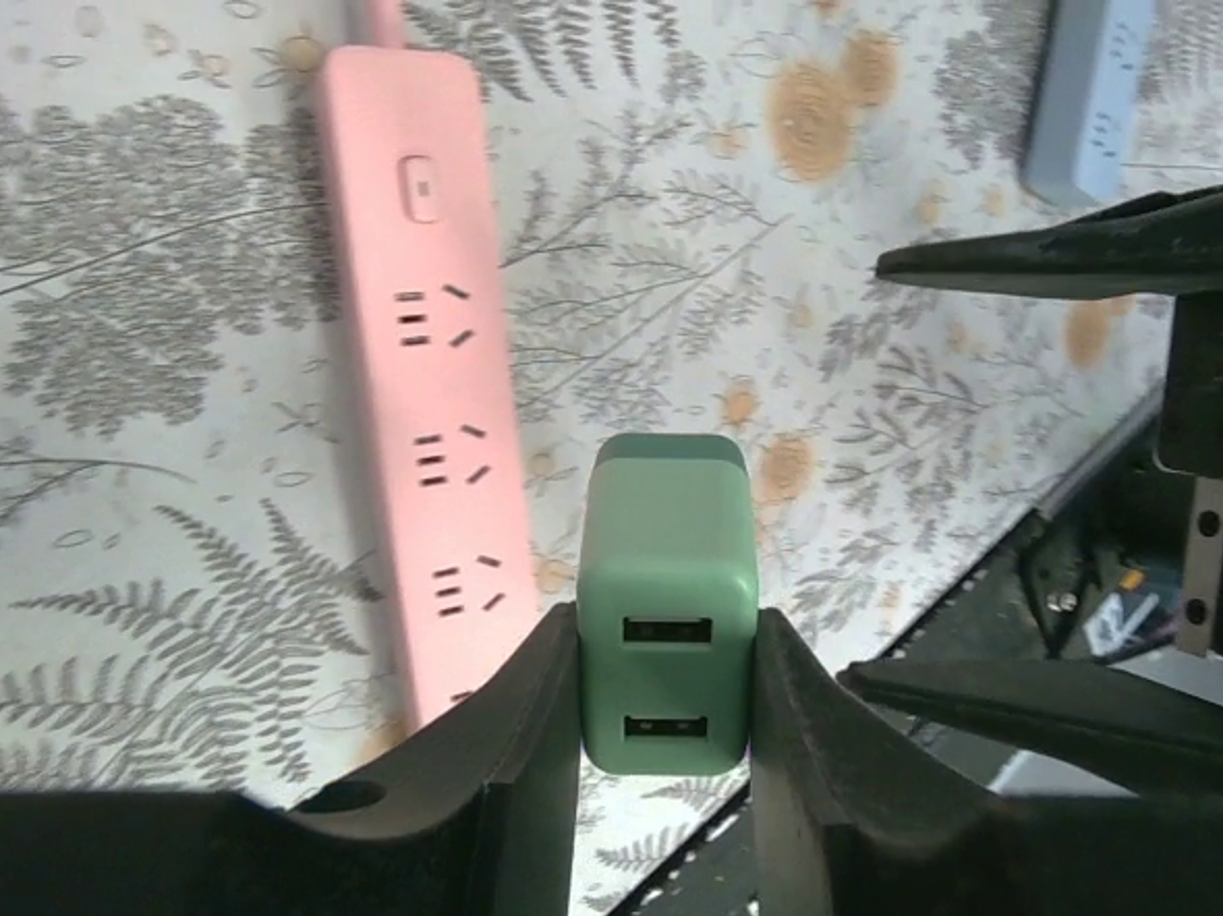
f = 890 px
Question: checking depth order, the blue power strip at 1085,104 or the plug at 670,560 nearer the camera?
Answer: That would be the plug.

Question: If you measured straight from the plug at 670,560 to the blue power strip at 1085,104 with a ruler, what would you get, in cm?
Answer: Just about 40.7 centimetres.

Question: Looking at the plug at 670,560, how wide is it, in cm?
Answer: My estimate is 2.5 centimetres.

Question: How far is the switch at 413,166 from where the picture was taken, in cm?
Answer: Close to 25.2 centimetres.

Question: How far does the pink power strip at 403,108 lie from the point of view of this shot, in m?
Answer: Approximately 0.249 metres.

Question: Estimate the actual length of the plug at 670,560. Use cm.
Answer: It's 5.5 centimetres long.

